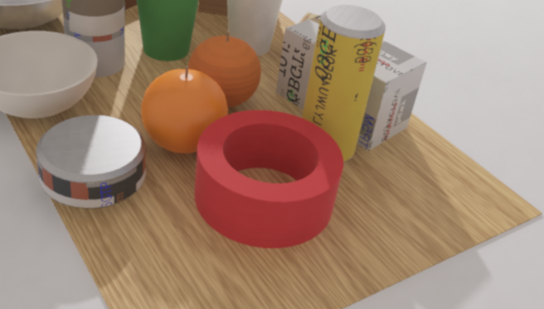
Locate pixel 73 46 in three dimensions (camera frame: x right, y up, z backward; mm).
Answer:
(-192, 105, -620)

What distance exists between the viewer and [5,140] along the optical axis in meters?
0.557

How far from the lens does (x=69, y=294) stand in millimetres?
439

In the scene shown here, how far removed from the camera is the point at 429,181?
58.3 centimetres

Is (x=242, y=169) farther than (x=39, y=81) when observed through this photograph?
No

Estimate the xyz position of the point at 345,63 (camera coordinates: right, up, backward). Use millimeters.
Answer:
(58, 72, -517)

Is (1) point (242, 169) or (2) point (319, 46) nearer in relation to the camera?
(2) point (319, 46)

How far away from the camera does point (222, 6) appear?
0.784m

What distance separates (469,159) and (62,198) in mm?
369

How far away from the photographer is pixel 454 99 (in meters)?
0.704

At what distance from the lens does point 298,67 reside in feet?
2.064

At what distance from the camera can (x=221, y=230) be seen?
0.497 m

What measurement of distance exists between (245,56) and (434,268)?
0.251 m

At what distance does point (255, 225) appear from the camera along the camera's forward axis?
480 mm

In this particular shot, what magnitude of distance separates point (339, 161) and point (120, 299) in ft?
0.639

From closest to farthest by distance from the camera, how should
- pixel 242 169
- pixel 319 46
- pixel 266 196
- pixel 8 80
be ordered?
pixel 266 196, pixel 319 46, pixel 242 169, pixel 8 80

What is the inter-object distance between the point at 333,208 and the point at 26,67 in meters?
0.328
